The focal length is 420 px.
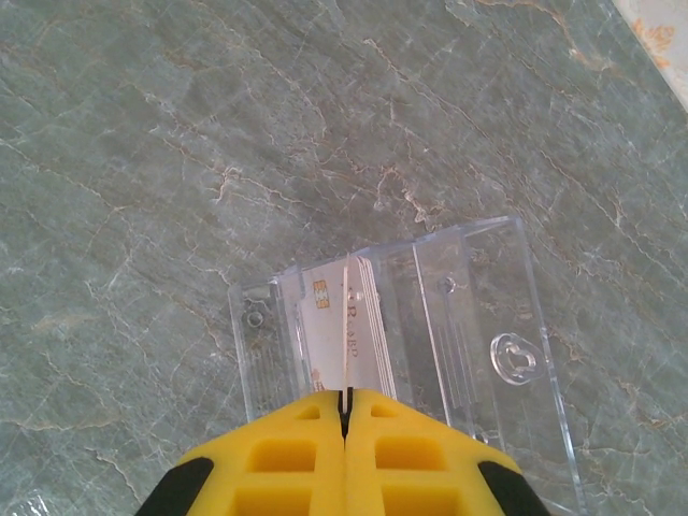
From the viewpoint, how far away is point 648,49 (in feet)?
0.981

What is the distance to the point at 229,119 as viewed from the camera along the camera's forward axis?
227 millimetres

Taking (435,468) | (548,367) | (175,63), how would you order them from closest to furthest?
(435,468)
(175,63)
(548,367)

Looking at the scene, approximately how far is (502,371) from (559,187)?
4.78 inches

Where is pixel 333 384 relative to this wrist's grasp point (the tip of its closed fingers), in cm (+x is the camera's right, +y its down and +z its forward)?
(-0.3, 1.7, 8.0)

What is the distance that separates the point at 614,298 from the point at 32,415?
12.75 inches

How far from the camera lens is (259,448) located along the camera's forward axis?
69 mm

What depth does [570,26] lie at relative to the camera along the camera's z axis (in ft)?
0.940

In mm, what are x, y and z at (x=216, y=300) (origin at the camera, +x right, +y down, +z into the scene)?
(-62, 21, 213)

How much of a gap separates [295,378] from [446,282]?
100 millimetres

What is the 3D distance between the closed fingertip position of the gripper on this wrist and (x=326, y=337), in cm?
8.3

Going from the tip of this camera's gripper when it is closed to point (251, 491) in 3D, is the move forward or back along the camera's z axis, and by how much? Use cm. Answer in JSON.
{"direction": "back", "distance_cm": 3.6}

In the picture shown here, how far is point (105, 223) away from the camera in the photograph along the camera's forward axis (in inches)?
8.15

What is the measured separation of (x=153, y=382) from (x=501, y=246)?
0.669ft

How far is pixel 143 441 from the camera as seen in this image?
0.648 ft

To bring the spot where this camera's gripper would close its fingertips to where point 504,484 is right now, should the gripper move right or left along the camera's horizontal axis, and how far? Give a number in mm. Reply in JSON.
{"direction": "right", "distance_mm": 21}

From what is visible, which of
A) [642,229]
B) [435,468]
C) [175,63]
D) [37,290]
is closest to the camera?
[435,468]

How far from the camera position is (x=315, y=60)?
0.797 ft

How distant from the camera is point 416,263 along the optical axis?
238 mm

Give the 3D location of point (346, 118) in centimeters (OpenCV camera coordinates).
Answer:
(0.5, -8.0, 24.2)

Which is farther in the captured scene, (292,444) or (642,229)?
(642,229)

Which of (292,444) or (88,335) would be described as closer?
(292,444)

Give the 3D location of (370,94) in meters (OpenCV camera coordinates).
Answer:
(0.018, -0.097, 0.247)

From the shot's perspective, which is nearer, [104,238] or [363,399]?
[363,399]

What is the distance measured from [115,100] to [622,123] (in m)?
0.316

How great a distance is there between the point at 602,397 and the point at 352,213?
18.7 cm

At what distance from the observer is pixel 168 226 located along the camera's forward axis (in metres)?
0.213
